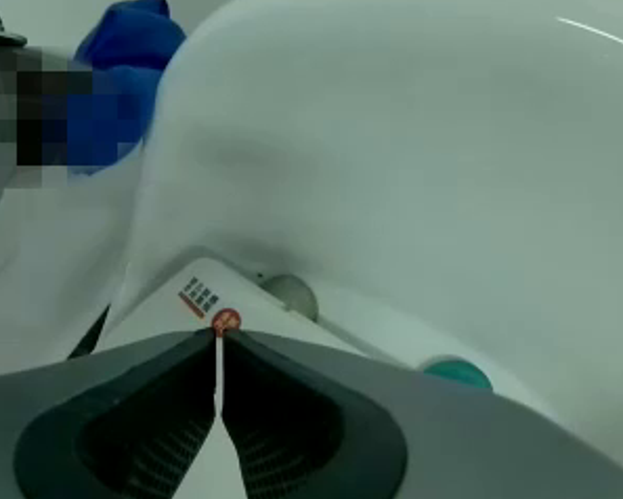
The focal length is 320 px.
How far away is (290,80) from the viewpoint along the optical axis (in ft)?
0.460

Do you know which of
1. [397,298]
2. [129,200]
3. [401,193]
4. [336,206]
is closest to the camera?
[401,193]

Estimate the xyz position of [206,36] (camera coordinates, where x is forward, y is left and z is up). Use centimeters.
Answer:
(14.1, 5.3, 11.6)

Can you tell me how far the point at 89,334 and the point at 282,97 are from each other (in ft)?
2.574

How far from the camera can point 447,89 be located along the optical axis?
113 mm

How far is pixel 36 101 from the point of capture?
0.130 meters

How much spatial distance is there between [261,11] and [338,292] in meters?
0.206

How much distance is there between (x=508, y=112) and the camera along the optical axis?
0.353ft

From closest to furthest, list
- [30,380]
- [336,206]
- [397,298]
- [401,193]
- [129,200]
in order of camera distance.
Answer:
[30,380] < [401,193] < [336,206] < [397,298] < [129,200]

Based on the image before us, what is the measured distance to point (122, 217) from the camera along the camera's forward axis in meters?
0.627

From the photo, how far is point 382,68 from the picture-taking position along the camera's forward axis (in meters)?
0.118

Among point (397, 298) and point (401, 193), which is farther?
point (397, 298)

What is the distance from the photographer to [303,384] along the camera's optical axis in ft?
0.268

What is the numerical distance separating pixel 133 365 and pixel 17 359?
0.762 metres

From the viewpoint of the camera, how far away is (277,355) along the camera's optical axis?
96 mm

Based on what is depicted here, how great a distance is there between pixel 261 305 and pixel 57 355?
2.323ft

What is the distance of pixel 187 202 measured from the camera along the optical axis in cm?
23.6

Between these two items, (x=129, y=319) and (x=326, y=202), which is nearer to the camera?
(x=326, y=202)

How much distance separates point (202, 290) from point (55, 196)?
0.468m

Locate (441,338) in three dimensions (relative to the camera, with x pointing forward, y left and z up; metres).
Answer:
(0.236, -0.094, -0.065)

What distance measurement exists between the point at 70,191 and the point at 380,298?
1.912 feet

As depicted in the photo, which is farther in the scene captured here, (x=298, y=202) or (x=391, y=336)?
(x=391, y=336)

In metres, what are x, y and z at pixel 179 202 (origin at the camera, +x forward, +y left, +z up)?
(0.236, 0.104, 0.036)
